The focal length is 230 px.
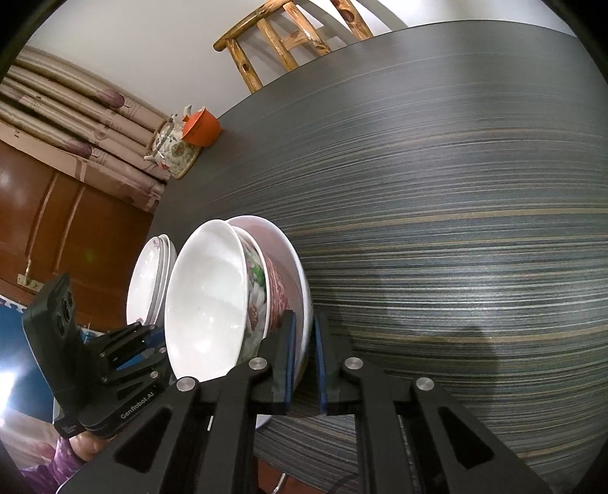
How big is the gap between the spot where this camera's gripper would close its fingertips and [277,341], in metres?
0.04

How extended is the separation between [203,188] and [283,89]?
23.6cm

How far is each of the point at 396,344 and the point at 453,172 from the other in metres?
0.13

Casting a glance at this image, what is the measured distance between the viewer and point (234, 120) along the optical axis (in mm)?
424

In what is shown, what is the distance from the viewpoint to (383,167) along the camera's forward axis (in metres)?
0.17

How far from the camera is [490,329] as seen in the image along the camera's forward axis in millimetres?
95

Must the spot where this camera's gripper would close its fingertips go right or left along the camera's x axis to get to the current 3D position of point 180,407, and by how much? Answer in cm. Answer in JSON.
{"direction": "left", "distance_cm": 3.7}

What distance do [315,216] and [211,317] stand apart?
11.9 cm

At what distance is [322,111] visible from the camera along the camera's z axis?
250 mm

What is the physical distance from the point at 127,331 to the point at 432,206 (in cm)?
28.5

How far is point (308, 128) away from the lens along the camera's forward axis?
0.824 feet

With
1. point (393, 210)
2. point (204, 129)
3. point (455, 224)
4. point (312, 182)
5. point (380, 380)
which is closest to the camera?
point (380, 380)

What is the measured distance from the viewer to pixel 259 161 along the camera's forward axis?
0.29 metres

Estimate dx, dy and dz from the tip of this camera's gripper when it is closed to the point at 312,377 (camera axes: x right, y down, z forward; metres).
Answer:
(0.006, 0.048, 0.020)

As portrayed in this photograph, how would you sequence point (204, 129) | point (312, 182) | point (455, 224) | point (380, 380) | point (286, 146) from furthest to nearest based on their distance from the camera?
point (204, 129)
point (286, 146)
point (312, 182)
point (455, 224)
point (380, 380)

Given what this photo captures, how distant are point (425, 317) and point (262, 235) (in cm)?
11.2

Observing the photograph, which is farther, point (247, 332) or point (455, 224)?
point (455, 224)

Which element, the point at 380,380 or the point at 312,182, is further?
the point at 312,182

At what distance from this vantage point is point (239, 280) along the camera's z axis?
0.16 meters

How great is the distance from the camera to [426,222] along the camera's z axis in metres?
0.14

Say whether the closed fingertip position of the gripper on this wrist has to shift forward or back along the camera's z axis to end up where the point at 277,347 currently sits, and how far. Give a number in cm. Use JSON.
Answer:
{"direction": "back", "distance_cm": 4.1}

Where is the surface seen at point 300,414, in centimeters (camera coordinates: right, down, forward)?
(-0.2, 11.6, 14.4)

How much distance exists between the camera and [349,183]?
18.8cm

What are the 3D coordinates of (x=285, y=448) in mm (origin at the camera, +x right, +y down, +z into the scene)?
(-13, 151, 138)

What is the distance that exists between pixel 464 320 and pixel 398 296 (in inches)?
1.80

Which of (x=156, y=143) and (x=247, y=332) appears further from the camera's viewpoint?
(x=156, y=143)

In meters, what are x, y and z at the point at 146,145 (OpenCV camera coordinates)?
(-0.669, -0.478, 0.754)
